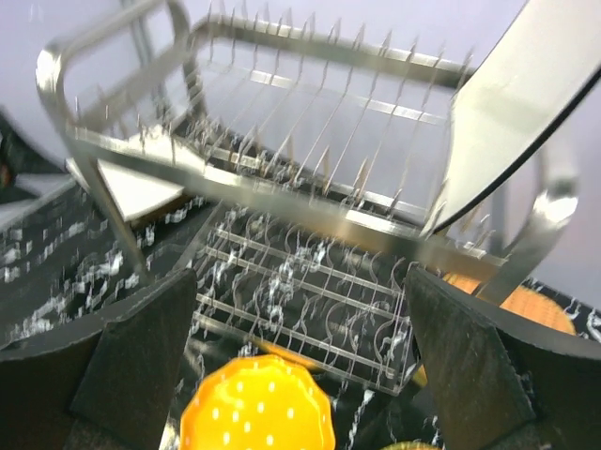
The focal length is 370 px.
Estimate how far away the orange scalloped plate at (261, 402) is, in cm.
49.3
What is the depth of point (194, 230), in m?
0.705
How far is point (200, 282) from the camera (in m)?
0.636
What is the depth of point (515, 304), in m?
0.598
